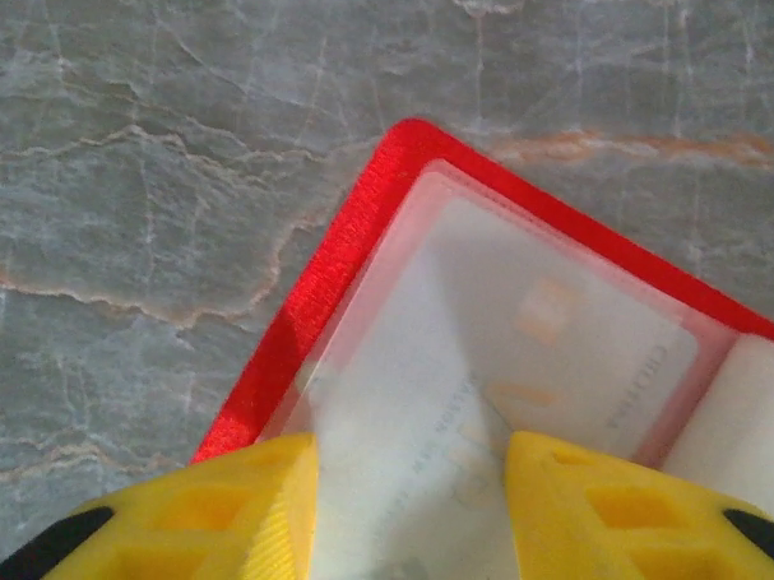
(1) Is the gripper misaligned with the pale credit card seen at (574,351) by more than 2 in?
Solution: No.
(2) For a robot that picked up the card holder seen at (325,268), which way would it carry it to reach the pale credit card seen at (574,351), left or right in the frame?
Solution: Right.
